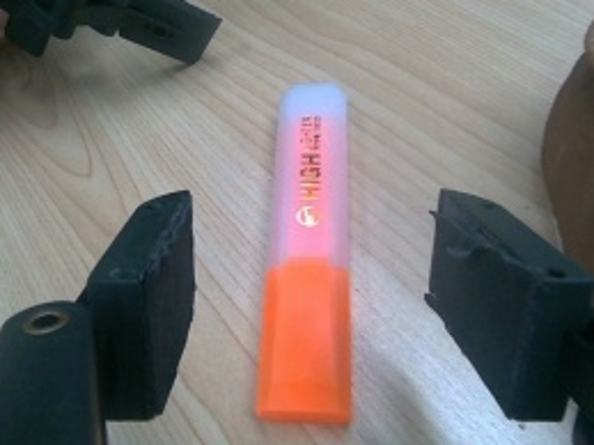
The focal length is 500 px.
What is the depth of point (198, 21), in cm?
21.2
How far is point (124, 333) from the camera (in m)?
0.071
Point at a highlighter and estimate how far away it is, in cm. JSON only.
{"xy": [313, 258], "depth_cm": 14.3}
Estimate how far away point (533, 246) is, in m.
0.078
